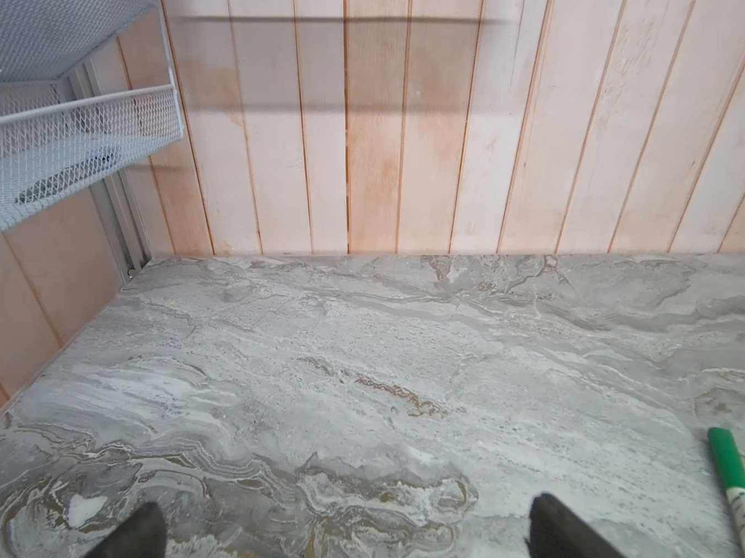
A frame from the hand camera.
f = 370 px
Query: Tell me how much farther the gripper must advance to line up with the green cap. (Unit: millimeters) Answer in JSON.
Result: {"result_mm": 103}
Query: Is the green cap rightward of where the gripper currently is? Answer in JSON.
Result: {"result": true}
